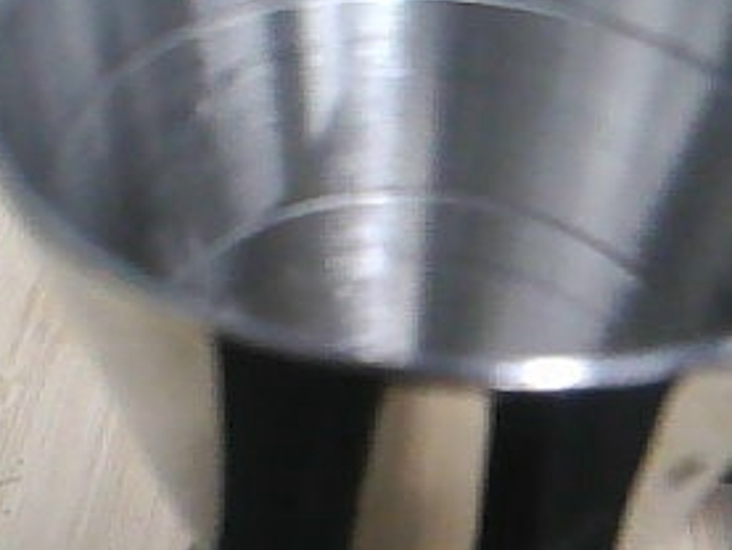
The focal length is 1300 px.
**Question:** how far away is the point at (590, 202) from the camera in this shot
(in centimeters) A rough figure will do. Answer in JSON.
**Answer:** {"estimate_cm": 10}

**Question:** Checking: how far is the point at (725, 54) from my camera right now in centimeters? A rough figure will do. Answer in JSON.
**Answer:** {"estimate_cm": 8}

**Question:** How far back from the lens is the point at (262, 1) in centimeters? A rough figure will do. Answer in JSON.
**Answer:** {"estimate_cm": 9}

